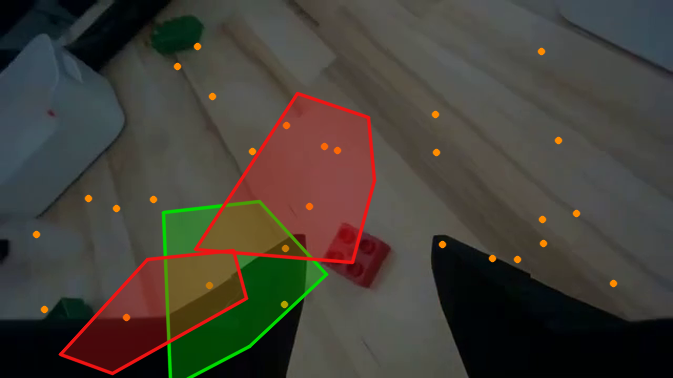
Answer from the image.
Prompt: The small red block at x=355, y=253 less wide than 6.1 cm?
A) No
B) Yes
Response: B) Yes

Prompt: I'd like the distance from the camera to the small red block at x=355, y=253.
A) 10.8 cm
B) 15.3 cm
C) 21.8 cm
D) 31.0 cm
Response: C) 21.8 cm

